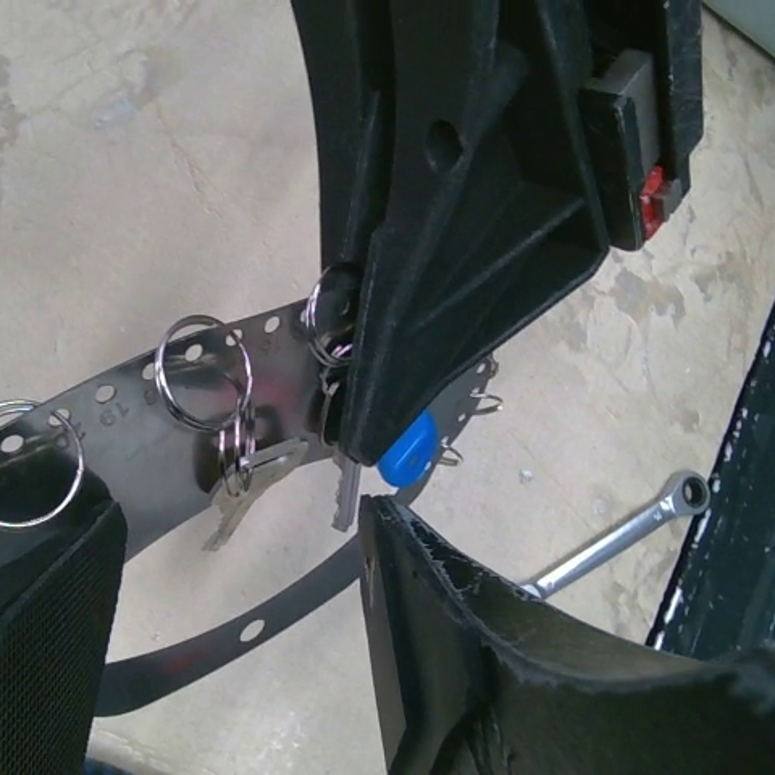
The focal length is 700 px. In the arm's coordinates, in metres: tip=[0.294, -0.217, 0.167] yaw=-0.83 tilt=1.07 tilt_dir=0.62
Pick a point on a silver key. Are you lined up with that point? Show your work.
Silver key: at (278, 459)
Where the gripper would land if it went straight down: (240, 509)
Error right in the image ≈ 0.008 m
Error up in the image ≈ 0.012 m
Image right, in the arm's axes = (cos(yaw), sin(yaw)) = (cos(-0.83), sin(-0.83)) = (0.675, -0.738)
Image up, in the arm's axes = (-sin(yaw), cos(yaw)) = (0.738, 0.675)
Move = error right * image right + error up * image up = 0.008 * (0.675, -0.738) + 0.012 * (0.738, 0.675) = (0.014, 0.002) m
Target = tip + move = (0.294, -0.217) + (0.014, 0.002) = (0.308, -0.215) m
Length of the move = sqrt(0.014^2 + 0.002^2) = 0.014 m
Lined up (within 0.02 m)? 0.014 < 0.02, so yes
